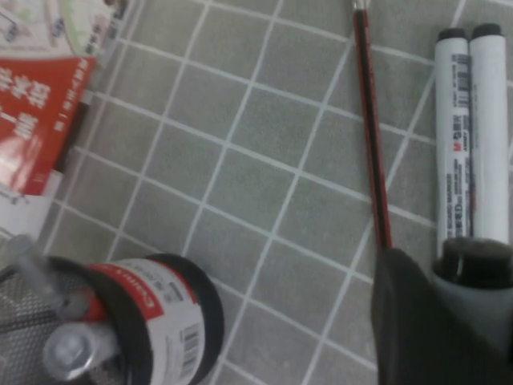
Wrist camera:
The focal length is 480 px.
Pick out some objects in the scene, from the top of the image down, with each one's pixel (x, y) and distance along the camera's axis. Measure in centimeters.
1. red paintbrush: [362, 38], 26.3 cm
2. red and white packet: [49, 49], 32.3 cm

